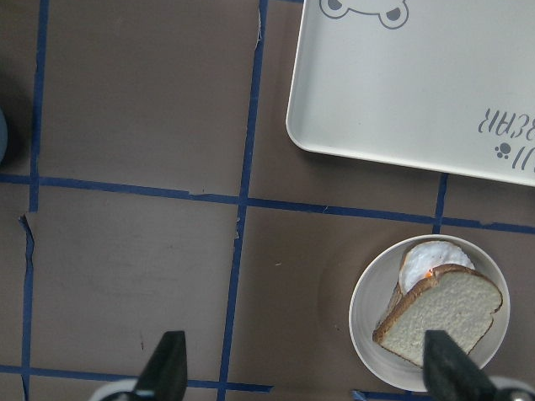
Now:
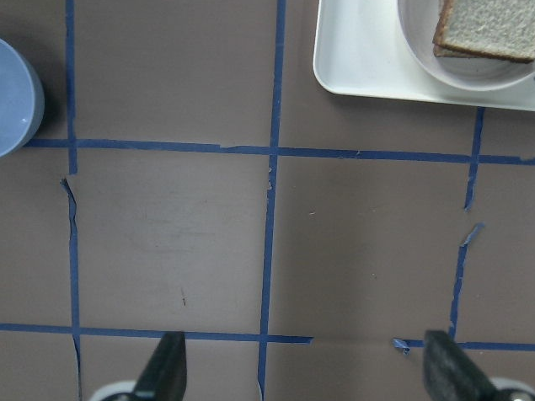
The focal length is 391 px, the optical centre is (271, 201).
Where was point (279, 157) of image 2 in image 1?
[248, 207]
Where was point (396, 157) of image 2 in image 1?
[362, 215]
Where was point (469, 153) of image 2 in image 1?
[433, 215]
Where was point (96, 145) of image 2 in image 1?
[60, 184]
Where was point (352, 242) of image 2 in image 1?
[315, 294]
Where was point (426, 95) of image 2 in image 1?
[394, 158]
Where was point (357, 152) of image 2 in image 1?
[325, 207]
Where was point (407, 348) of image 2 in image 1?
[365, 400]
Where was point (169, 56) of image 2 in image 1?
[142, 100]
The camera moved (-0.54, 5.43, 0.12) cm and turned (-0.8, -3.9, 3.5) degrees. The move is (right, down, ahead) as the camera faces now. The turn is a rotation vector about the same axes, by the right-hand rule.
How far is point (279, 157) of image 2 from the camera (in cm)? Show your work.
Match in image 1: (248, 207)
Lens distortion: small
Corrected for the turn = (248, 207) rotated by (0.8, 3.9, -3.5) degrees = (275, 202)
Disparity in y = 202 - 157 = 45 px
Pixels from centre = 202 - 201 = 1 px
Depth = (focal length * move down - pixels from centre * move ahead) / disparity = (391 * 5.43 - 1 * 0.12) / 45 = (2123.13 - 0.12) / 45 = 2123.01 / 45 = 47.2 cm
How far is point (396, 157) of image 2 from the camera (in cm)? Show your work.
Match in image 1: (362, 215)
Lens distortion: small
Corrected for the turn = (362, 215) rotated by (0.8, 3.9, -3.5) degrees = (391, 203)
Disparity in y = 203 - 157 = 46 px
Pixels from centre = 203 - 201 = 2 px
Depth = (focal length * move down - pixels from centre * move ahead) / disparity = (391 * 5.43 - 2 * 0.12) / 46 = (2123.13 - 0.24) / 46 = 2122.89 / 46 = 46.1 cm
